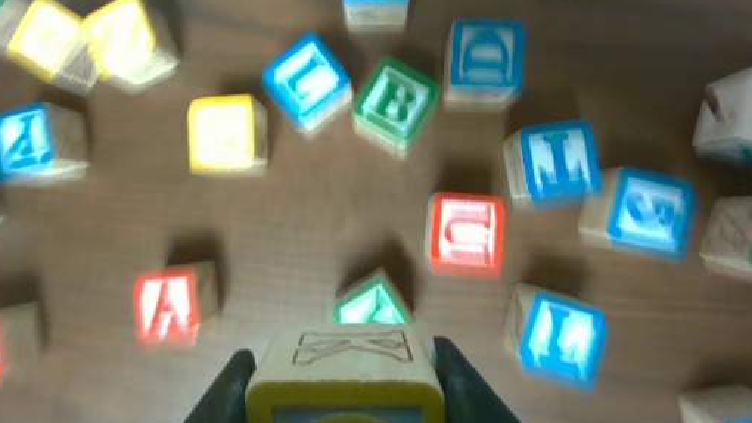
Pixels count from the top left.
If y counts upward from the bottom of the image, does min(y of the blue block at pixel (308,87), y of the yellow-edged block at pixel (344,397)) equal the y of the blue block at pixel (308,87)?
no
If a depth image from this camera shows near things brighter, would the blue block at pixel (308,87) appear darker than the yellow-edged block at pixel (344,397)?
yes
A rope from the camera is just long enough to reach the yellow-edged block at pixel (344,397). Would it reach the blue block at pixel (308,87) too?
no
